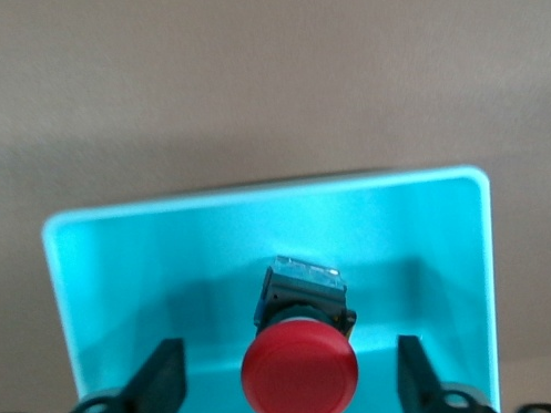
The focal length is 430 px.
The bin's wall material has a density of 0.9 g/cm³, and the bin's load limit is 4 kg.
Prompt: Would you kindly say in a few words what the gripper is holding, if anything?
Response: Nothing; its fingers are open

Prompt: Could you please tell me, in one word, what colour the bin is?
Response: Cyan

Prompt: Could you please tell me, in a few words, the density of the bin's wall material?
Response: 0.9 g/cm³

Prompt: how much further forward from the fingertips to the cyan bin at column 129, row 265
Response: 1.5 cm

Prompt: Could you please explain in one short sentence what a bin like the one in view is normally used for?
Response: It is normally used for holding or storing items.

